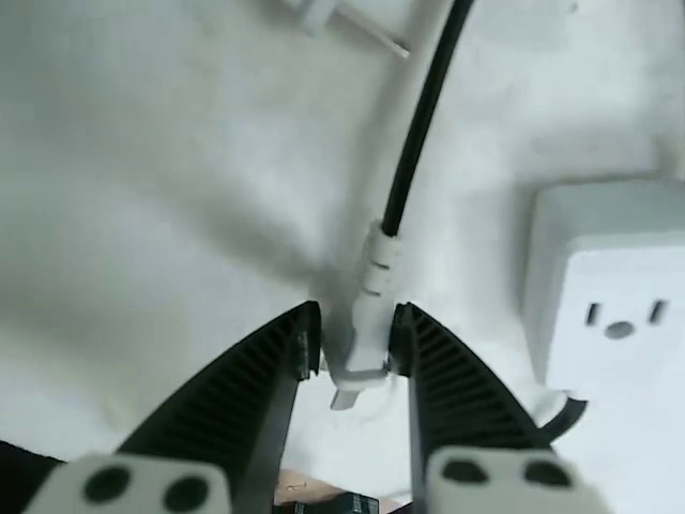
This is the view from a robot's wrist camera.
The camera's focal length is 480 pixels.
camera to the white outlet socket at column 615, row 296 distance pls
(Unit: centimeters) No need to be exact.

10 cm.

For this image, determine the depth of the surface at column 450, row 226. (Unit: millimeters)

111 mm.

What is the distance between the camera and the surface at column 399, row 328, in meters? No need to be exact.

0.12 m.

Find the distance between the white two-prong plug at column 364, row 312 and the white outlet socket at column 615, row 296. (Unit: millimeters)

52 mm.

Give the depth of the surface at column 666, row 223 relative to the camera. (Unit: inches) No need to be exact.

4 in.

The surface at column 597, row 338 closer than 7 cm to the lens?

No.

